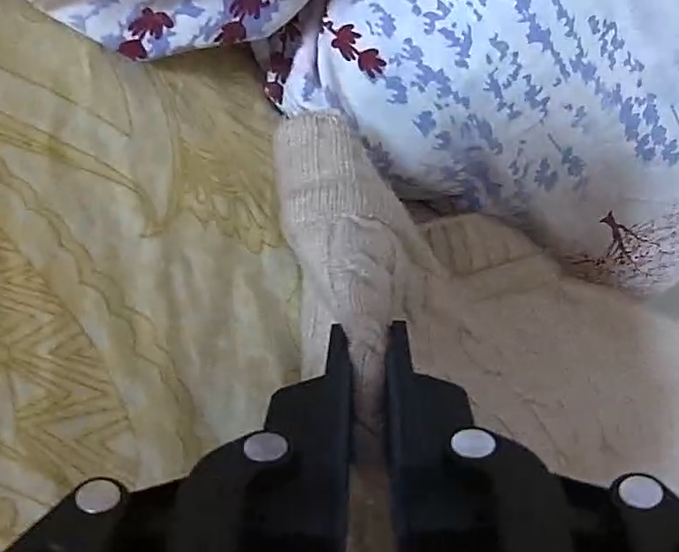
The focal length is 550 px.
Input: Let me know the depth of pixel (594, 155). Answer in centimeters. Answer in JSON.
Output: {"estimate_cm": 19.5}
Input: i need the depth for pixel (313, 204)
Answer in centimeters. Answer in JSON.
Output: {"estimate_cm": 13.9}
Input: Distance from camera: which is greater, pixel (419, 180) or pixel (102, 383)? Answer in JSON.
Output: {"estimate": "pixel (419, 180)"}
